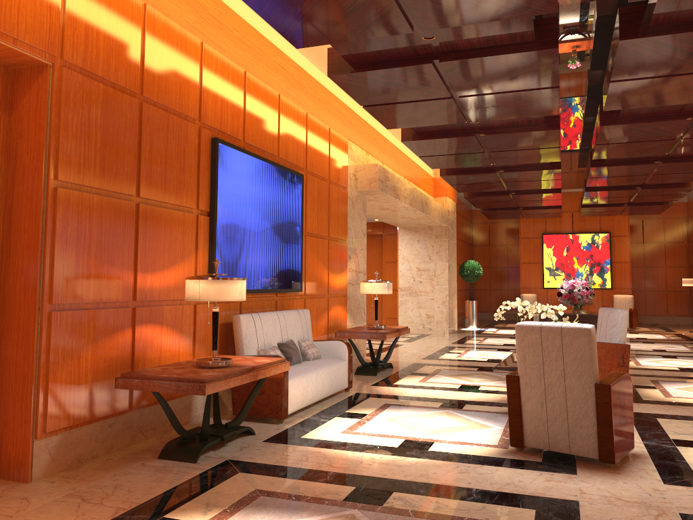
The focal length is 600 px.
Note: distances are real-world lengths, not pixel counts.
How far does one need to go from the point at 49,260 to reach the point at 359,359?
5.17 m

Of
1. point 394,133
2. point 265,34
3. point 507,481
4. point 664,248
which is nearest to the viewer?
point 507,481

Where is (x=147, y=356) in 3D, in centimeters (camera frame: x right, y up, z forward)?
(-155, -94, 467)

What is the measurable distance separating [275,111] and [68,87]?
3.12 meters

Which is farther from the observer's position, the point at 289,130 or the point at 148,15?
the point at 289,130

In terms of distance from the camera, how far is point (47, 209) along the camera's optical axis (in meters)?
3.83

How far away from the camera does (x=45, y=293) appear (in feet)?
12.4

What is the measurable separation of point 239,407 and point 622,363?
4.28 m

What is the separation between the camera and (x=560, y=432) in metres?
4.21

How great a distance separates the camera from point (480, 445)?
15.1ft

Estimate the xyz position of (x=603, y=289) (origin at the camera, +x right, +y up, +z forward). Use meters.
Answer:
(7.84, -1.63, 18.31)

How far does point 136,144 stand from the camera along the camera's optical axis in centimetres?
460

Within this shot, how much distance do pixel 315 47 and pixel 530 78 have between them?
282cm

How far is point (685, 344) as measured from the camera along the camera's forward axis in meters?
12.8

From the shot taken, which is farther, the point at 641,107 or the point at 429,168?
the point at 429,168

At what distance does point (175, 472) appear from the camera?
389 cm

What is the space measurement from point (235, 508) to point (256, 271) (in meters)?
3.18

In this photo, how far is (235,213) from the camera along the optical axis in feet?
19.3

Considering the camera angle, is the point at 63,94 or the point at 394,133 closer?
the point at 63,94

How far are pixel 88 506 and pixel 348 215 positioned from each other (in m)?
6.44

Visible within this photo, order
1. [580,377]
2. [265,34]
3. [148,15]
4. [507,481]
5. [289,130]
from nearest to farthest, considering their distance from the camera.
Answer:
[507,481] → [580,377] → [148,15] → [265,34] → [289,130]

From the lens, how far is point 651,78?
5968 mm

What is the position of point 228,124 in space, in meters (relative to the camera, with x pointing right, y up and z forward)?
(-1.16, 1.10, 5.89)
